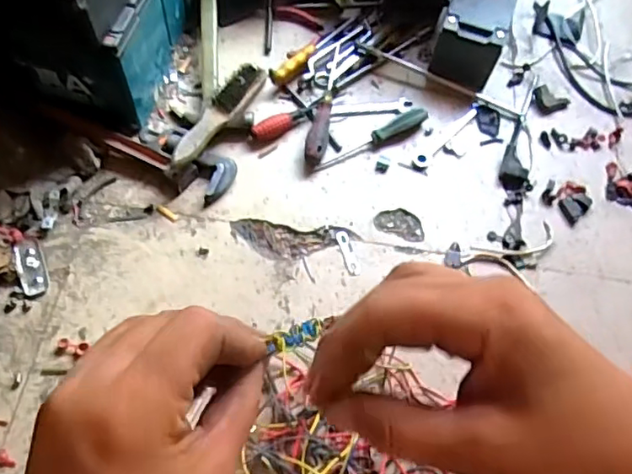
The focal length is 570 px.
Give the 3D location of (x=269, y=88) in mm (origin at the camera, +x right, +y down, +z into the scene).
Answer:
(-73, -231, 897)

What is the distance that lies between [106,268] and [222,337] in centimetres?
59.1

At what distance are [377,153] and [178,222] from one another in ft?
1.009

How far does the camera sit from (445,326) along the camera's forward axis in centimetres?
20.1

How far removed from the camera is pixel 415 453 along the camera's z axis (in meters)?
0.198

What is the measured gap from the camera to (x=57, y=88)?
0.801 metres

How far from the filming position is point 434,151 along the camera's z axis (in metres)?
0.872

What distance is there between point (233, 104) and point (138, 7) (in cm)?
17.5

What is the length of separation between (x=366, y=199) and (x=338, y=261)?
108 millimetres

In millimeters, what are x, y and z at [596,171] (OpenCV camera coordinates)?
(424, -99, 868)

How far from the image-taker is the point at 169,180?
0.802 metres

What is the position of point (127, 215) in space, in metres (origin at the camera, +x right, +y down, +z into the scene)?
(-0.260, -0.030, 0.793)

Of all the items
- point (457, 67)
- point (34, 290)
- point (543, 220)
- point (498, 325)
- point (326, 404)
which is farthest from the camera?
point (457, 67)

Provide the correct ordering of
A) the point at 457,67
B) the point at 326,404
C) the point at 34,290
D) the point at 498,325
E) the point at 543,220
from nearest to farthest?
the point at 498,325, the point at 326,404, the point at 34,290, the point at 543,220, the point at 457,67

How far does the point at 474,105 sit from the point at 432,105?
0.225 feet

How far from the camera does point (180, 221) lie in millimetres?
787

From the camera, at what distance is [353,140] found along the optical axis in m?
0.863

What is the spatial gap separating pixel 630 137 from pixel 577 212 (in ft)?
0.602

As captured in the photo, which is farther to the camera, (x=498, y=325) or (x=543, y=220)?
(x=543, y=220)

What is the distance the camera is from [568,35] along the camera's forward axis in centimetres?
98.9

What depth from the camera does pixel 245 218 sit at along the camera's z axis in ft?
2.626

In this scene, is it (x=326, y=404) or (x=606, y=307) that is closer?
(x=326, y=404)

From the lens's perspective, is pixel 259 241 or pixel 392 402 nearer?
pixel 392 402
